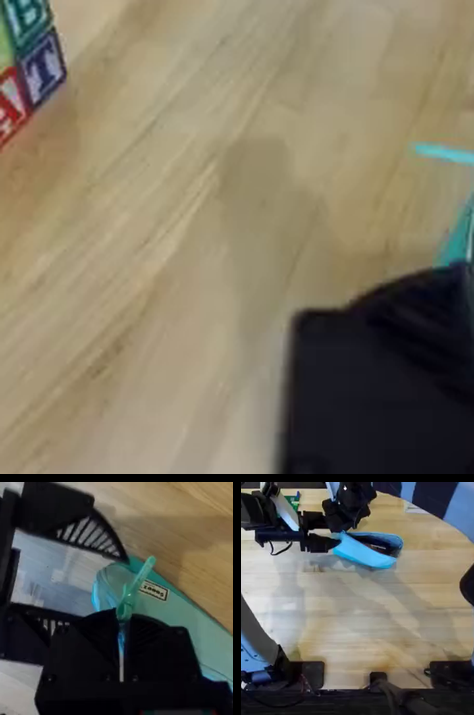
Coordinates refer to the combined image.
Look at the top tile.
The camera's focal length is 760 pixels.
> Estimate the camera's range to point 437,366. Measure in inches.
~5.0 inches
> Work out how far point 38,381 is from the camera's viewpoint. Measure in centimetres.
~26.9 centimetres
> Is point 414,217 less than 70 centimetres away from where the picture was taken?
Yes
